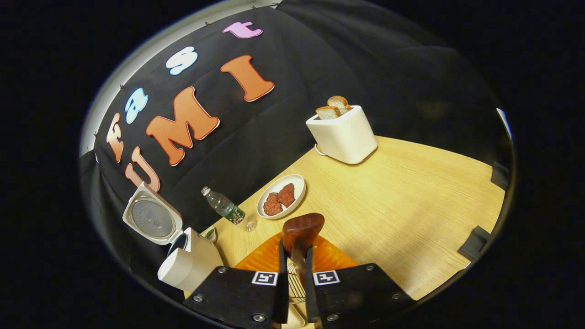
Operator: From this vantage point, how far off is the surface at <376, 246>?
Robot: I'd say 18.3 centimetres.
Operator: What's the depth of the white plate at <299, 195> in this frame?
Robot: About 40.2 centimetres from the camera.
Operator: The wooden spoon at <302, 228> — depth?
Robot: About 9.8 centimetres.
Operator: What's the depth of the white toaster at <345, 135> in this frame?
Robot: Close to 33.8 centimetres.
Operator: Estimate the distance that separates the surface at <392, 240> and the wooden spoon at <302, 228>.
Robot: 19.2 centimetres or so.
